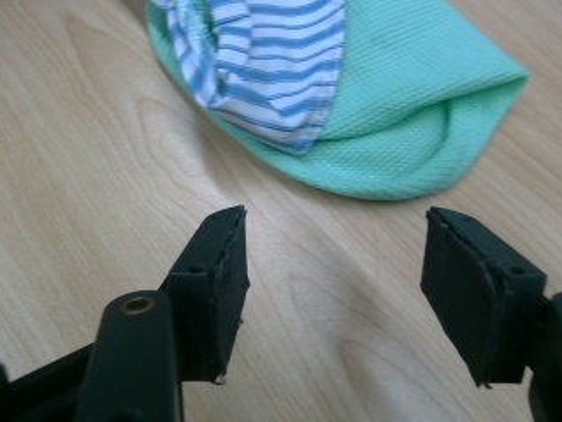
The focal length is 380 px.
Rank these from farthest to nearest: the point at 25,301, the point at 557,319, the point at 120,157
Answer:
the point at 120,157
the point at 25,301
the point at 557,319

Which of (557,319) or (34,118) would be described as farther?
(34,118)

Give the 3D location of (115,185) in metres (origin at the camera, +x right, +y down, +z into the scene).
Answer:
(-0.062, -0.010, 0.147)

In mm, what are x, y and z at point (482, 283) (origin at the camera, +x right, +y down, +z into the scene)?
(39, 14, 72)

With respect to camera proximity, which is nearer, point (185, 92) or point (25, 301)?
point (25, 301)

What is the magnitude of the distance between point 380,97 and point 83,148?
119 millimetres

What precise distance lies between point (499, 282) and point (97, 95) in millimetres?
162

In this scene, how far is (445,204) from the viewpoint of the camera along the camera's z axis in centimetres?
15.2

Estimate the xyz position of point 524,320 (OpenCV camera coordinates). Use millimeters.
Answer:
(45, 20, 68)

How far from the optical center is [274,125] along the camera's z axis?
0.446ft

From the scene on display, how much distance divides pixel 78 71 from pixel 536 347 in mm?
186

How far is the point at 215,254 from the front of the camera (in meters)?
0.08

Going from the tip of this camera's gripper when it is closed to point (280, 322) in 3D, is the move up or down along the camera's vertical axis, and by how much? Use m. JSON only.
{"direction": "down", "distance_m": 0.030}

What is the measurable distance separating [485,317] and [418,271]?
0.231ft

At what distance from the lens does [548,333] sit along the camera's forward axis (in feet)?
0.21

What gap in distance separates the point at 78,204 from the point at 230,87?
2.80 inches

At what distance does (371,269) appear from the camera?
140mm

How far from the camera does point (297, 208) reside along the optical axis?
148 mm

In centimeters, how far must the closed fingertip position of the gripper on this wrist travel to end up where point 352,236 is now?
3.5

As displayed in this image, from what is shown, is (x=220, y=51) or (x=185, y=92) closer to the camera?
(x=220, y=51)

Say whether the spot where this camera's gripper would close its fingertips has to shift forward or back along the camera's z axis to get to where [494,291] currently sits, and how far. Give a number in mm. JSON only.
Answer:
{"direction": "back", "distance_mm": 43}

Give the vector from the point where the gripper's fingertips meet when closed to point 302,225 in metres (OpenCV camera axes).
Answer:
(-0.007, -0.003, 0.033)

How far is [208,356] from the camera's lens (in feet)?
0.24

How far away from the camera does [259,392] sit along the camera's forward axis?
12.3 centimetres

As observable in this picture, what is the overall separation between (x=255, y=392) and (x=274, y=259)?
4.5 cm

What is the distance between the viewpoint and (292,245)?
5.59 inches

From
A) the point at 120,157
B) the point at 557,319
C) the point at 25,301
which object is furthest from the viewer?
the point at 120,157
